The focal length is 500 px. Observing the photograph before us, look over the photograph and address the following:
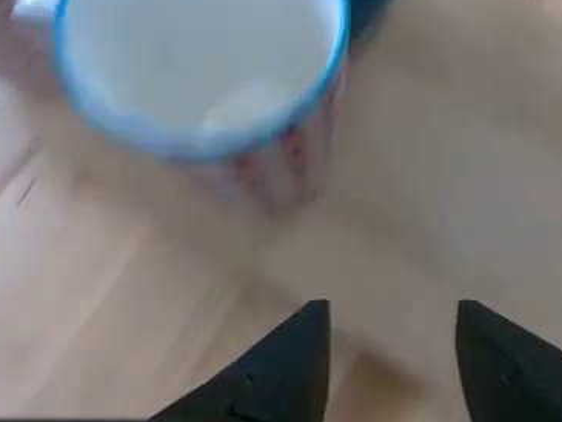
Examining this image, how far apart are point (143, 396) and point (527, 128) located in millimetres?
242

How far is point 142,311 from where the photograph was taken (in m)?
0.283

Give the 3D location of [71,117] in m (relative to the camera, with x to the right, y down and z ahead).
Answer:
(-0.103, -0.046, 0.270)

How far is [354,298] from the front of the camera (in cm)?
22.7

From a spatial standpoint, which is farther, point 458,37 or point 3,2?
point 458,37

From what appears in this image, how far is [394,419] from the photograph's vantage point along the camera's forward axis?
24.9cm

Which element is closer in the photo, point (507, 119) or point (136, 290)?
point (507, 119)

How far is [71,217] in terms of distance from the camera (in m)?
0.304

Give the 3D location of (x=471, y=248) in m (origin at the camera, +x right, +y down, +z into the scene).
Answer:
(0.090, 0.018, 0.225)

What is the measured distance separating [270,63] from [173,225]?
0.170m

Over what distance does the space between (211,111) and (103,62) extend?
0.116 ft

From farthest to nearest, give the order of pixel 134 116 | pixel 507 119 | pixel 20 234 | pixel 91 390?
pixel 20 234 → pixel 91 390 → pixel 507 119 → pixel 134 116

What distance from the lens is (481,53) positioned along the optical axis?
250mm

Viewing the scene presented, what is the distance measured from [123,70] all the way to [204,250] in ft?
0.497

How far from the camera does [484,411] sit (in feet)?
0.272

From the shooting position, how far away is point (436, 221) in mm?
230

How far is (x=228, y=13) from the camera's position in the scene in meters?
0.151

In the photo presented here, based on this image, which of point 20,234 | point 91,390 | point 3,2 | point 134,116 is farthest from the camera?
point 20,234

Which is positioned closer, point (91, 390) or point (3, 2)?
point (3, 2)

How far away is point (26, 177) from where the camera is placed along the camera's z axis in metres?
0.314

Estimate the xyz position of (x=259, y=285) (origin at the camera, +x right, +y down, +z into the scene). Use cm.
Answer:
(-1.1, 4.1, 27.9)

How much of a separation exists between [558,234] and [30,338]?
28.1 cm

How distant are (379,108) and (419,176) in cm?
4.1
